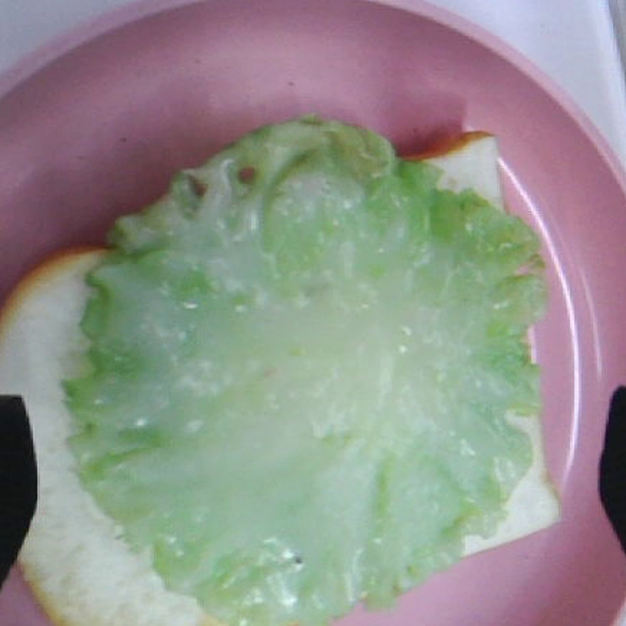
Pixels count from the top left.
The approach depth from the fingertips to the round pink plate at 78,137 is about 49 mm.
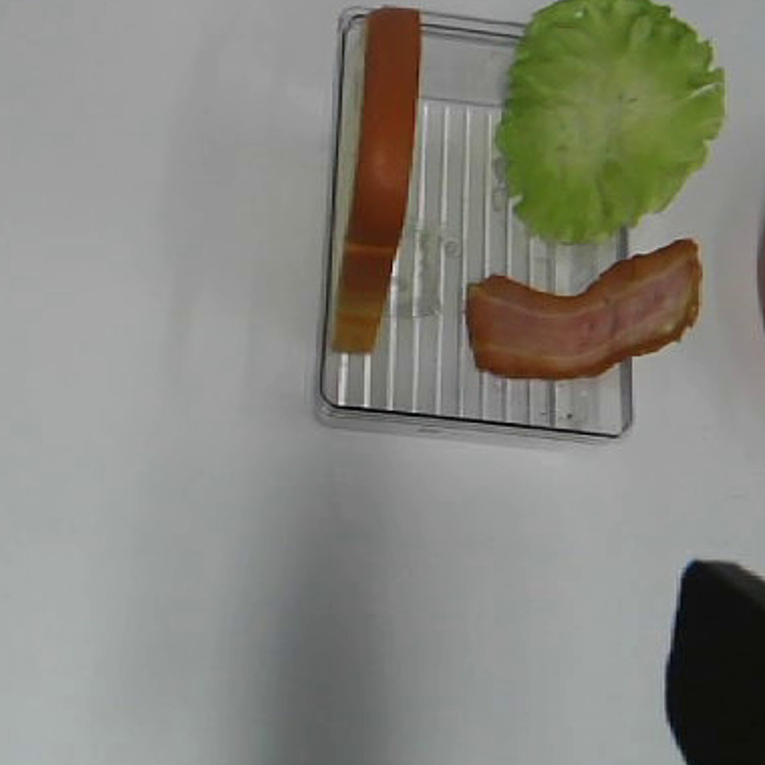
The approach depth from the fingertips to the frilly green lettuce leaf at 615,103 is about 359 mm.
